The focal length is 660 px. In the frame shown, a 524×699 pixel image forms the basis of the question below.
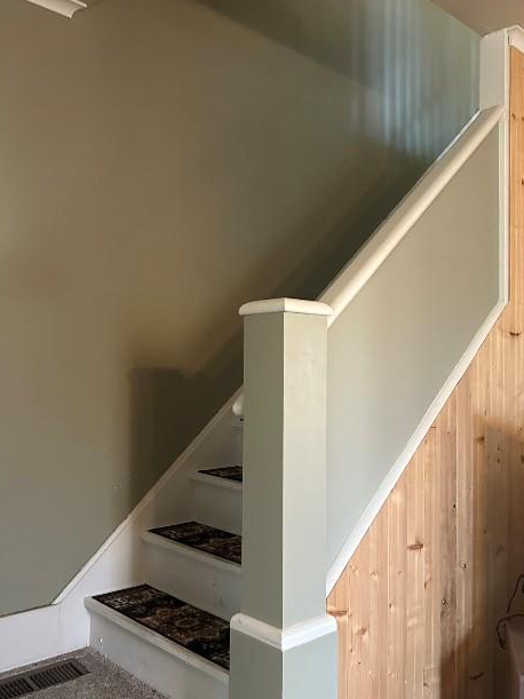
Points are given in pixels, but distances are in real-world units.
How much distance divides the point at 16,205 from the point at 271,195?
3.81ft

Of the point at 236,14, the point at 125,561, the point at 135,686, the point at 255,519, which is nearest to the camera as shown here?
the point at 255,519

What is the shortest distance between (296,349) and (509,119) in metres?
1.29

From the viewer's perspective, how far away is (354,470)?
1646 millimetres

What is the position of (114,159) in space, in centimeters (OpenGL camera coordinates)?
(-51, 66, -231)

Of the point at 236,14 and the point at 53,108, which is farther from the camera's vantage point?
the point at 236,14

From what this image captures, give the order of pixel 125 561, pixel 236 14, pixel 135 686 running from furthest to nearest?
pixel 236 14
pixel 125 561
pixel 135 686

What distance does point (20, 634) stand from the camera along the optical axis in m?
2.02

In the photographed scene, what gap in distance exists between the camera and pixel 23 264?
2086mm

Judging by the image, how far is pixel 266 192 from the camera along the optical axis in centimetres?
285

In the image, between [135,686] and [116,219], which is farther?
[116,219]

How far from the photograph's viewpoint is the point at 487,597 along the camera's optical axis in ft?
6.90

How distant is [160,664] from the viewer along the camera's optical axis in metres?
1.82

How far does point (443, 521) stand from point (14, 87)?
187 centimetres

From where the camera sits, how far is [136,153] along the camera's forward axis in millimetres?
2375

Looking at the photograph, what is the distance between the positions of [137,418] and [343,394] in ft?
3.23

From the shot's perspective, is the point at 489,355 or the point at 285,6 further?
the point at 285,6

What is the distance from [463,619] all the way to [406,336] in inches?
36.1

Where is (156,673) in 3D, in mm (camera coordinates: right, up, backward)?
(-298, -911, -1841)

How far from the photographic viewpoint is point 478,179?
6.76ft

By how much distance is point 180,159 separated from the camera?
2.52 m

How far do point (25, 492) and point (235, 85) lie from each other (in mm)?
1790

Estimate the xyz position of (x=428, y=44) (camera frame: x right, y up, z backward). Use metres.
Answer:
(0.91, 1.68, -3.64)
